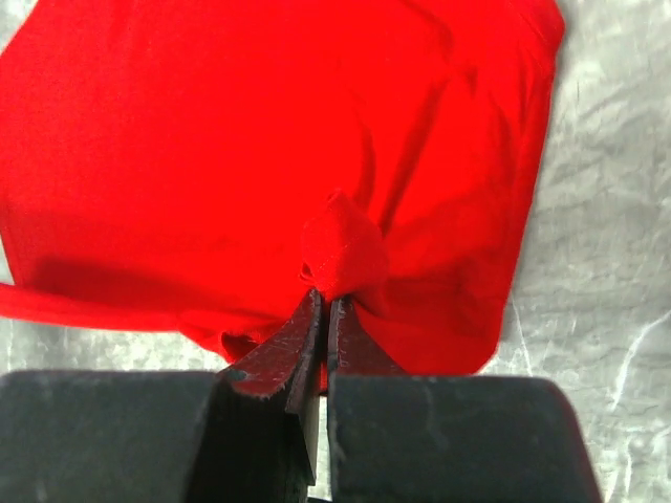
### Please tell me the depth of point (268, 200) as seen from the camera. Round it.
Approximately 28 centimeters

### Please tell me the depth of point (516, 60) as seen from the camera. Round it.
Approximately 20 centimeters

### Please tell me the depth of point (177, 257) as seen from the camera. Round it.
Approximately 33 centimeters

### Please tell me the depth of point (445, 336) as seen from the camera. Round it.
Approximately 21 centimeters

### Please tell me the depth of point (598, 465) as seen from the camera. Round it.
Approximately 21 centimeters

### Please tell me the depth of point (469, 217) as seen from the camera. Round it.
Approximately 21 centimeters

